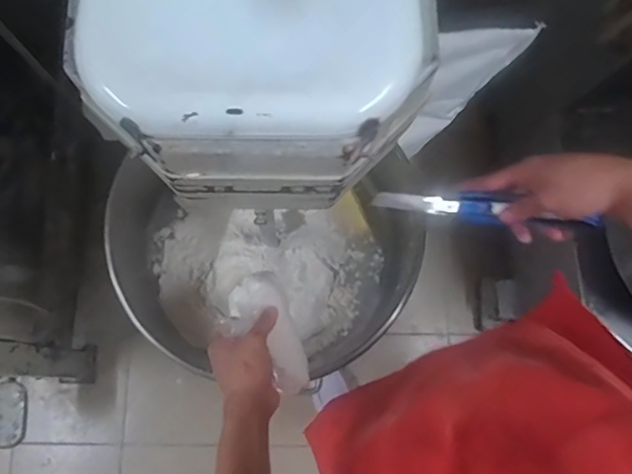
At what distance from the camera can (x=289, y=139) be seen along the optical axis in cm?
39.5

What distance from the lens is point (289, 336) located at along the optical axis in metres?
0.595

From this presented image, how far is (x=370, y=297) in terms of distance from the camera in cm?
93.8

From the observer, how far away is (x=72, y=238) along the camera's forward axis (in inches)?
52.52

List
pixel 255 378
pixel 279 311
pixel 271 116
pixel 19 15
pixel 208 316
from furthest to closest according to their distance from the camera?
pixel 19 15 > pixel 208 316 > pixel 279 311 > pixel 255 378 > pixel 271 116

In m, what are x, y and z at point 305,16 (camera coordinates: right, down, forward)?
(-0.009, -0.179, 0.413)

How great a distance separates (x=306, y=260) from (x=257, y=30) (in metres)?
0.565

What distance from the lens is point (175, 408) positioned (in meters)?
1.452

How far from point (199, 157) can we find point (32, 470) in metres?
1.332

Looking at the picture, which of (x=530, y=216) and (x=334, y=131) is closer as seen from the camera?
(x=334, y=131)

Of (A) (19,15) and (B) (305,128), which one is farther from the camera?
(A) (19,15)

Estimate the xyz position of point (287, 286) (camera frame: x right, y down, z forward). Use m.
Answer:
(-0.052, 0.089, 0.908)

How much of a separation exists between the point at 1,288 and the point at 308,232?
0.762 metres

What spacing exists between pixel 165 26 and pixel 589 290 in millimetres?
953

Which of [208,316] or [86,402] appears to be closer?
[208,316]

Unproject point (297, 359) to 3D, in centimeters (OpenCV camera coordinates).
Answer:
(-2.2, 14.3, 59.1)

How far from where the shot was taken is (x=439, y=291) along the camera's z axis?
61.74 inches

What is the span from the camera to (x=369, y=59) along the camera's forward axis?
41.3cm

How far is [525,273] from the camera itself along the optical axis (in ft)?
4.233

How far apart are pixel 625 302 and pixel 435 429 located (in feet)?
2.327

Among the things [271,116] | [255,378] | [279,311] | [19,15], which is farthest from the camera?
[19,15]

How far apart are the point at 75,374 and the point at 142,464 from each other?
320 mm

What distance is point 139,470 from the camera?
139.7 cm
